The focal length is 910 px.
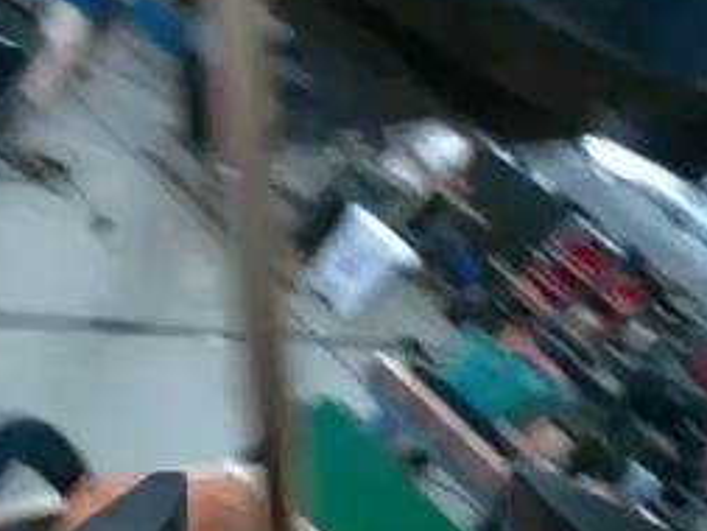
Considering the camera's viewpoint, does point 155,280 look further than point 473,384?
Yes

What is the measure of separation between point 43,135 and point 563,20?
4.738m

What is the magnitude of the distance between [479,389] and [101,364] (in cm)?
158.5

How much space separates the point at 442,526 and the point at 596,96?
1.539m

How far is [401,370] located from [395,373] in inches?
0.72

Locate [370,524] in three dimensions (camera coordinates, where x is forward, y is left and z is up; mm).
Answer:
(1623, -28, -472)

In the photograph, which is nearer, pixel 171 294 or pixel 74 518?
pixel 74 518

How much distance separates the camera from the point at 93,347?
3.085 meters

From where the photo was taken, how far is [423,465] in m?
1.694

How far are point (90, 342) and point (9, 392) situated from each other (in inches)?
26.29

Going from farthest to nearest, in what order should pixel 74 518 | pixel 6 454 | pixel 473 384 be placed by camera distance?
pixel 473 384
pixel 6 454
pixel 74 518

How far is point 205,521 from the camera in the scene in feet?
2.141

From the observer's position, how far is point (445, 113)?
6.13 inches

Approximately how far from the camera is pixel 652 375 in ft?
5.636

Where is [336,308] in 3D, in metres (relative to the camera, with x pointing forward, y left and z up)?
(4.940, 0.104, -0.242)

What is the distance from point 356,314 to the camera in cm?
491.0

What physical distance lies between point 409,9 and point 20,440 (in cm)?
52.6

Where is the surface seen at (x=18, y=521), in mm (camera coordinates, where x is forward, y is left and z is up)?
(521, 204, -154)

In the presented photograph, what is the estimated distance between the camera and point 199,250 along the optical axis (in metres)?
5.017

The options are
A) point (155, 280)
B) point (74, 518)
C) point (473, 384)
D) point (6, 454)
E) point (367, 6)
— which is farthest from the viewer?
point (155, 280)

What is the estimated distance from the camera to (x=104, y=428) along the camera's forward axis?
264.1cm

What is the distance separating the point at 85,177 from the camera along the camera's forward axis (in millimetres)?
4529
